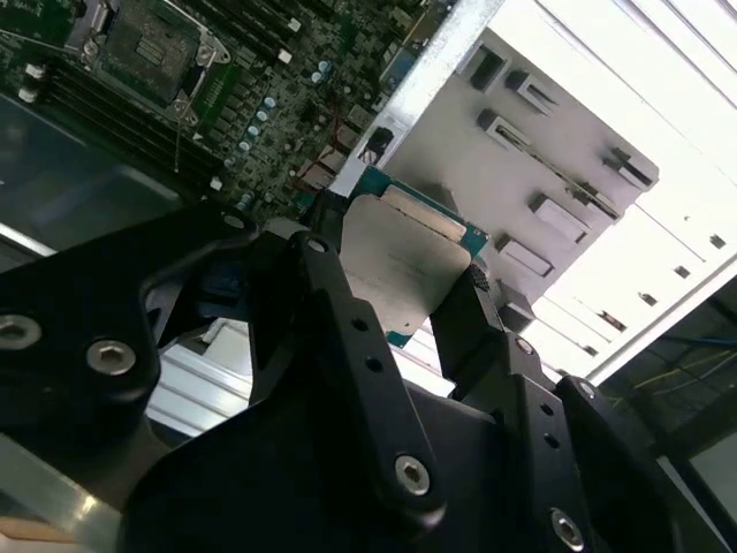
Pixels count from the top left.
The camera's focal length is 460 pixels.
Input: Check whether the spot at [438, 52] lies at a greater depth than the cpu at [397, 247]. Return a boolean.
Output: true
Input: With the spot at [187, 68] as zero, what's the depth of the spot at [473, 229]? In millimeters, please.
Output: -198
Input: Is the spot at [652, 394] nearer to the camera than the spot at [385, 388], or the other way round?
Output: spot at [385, 388]
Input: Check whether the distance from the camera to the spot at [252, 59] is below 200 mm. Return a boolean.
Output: false
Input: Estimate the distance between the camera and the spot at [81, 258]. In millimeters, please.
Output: 76
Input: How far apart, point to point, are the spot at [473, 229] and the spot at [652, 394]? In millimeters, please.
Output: 1725
